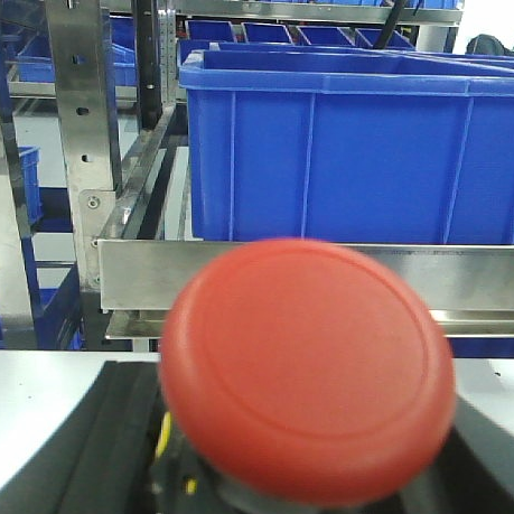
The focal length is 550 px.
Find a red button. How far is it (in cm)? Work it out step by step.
Location: (310, 371)
Edge pixels: (163, 332), (453, 411)
Size in pixels = √((453 - 163)² + (411 - 332)²) = 301 px
True size ≈ 4.4 cm
Depth = focal length × true size / size in pixels = 550 × 4.4 / 301 = 8.0 cm
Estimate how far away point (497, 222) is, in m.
0.521
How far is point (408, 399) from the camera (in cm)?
7.6
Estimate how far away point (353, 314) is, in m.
0.086
